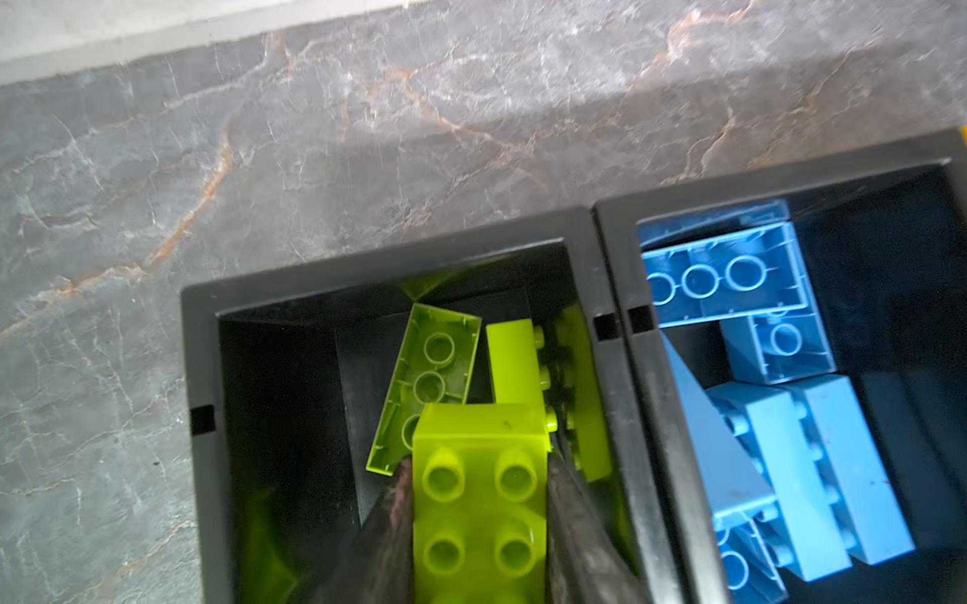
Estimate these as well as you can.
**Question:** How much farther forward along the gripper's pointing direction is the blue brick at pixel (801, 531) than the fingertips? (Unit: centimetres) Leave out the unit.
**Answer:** 1.4

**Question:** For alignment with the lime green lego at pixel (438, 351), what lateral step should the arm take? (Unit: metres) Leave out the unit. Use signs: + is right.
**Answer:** -0.018

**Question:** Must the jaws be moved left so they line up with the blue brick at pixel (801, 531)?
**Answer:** No.

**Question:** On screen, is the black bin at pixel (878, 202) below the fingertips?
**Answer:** No.

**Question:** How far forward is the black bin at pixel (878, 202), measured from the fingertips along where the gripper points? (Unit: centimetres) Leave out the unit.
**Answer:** 6.1

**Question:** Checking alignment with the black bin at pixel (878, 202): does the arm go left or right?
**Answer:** right

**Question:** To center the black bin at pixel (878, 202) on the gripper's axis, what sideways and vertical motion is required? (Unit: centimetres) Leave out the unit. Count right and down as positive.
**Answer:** 14.7, -5.8

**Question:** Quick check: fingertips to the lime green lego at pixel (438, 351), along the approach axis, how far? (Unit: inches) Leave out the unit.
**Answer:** 2.2

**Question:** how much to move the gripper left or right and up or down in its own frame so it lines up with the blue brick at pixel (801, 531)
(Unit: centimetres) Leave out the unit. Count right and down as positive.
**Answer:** 12.3, 5.0

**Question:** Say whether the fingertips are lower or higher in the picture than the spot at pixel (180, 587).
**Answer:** Higher.

